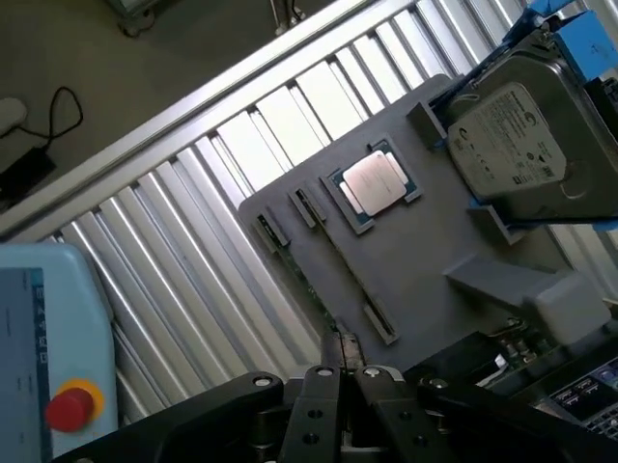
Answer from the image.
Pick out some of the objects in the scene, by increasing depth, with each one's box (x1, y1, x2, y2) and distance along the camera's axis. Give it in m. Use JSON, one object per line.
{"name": "silver CPU processor", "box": [442, 29, 618, 222], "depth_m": 0.209}
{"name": "gray plastic tray", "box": [239, 75, 565, 370], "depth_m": 0.318}
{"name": "black power adapter", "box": [0, 147, 56, 207], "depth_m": 1.194}

